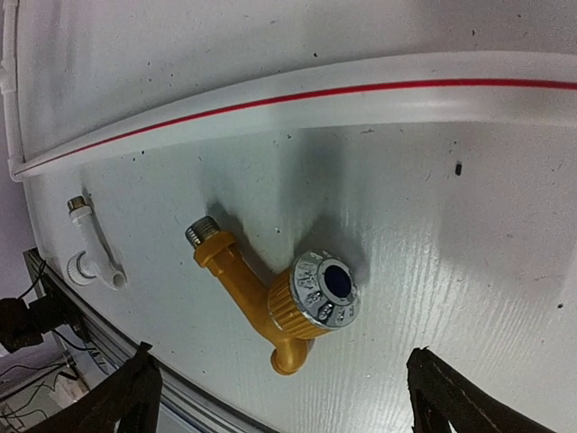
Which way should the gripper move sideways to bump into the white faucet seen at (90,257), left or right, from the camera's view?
Left

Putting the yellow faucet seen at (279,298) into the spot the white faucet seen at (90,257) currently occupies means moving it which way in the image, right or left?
Left

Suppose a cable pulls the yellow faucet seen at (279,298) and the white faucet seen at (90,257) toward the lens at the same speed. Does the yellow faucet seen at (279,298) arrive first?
Yes

